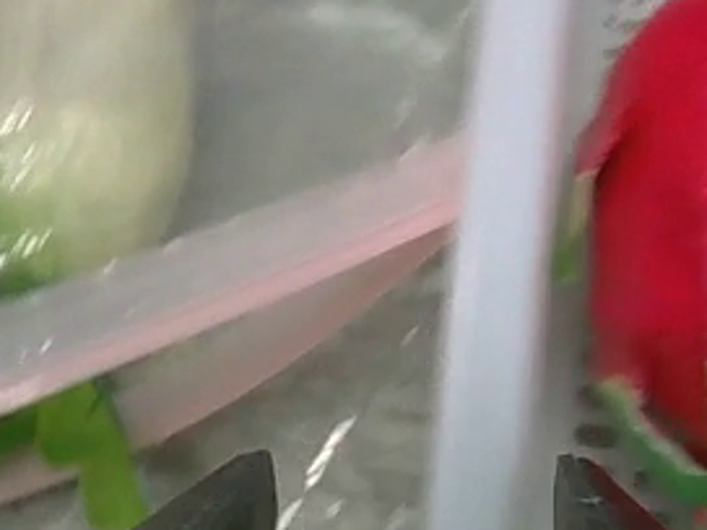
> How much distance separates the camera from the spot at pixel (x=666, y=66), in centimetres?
18.8 cm
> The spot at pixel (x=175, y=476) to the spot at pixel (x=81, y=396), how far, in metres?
0.030 m
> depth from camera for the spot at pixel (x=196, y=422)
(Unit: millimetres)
240 mm
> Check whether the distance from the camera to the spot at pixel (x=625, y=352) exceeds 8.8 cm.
yes
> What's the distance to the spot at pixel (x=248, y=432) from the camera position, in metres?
0.241 m
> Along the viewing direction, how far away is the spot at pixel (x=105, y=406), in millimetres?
224 mm
